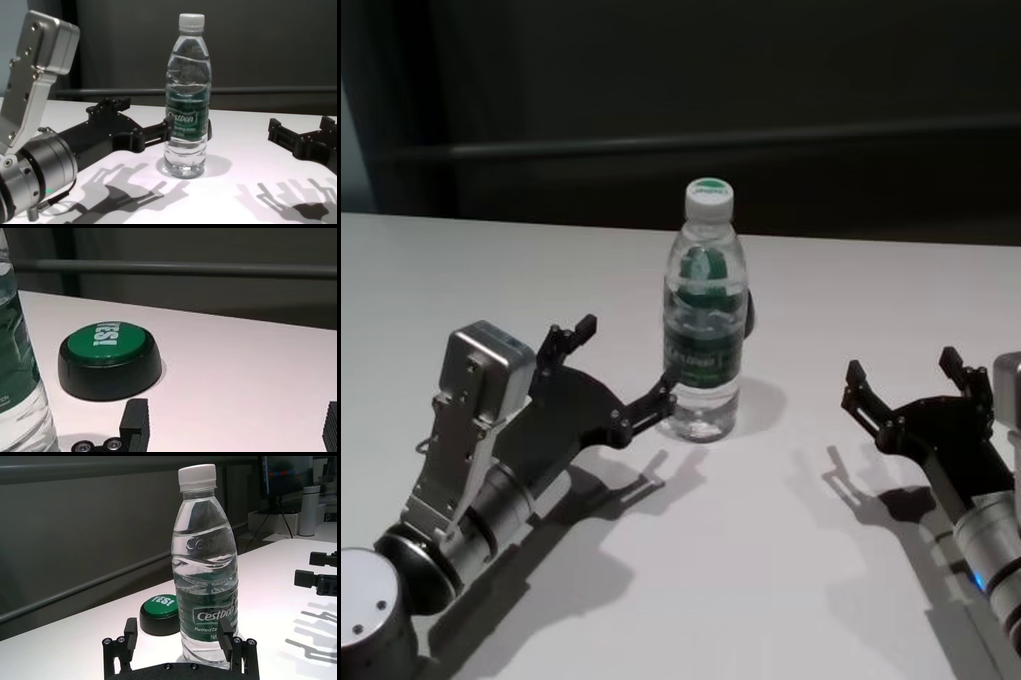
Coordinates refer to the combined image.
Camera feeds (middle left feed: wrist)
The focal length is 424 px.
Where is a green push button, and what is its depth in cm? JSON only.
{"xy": [109, 355], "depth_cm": 32.7}
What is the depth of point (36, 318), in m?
0.485
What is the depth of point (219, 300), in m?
0.971
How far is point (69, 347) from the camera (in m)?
0.339
